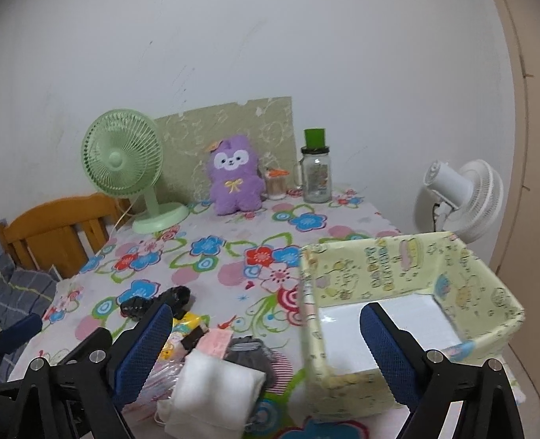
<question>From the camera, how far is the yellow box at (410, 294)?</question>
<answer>The depth is 10.4 in.</answer>
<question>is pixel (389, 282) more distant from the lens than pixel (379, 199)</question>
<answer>No.</answer>
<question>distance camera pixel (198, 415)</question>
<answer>Approximately 5.7 in.</answer>
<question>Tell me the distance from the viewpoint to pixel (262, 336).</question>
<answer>I'd say 10.3 in.</answer>
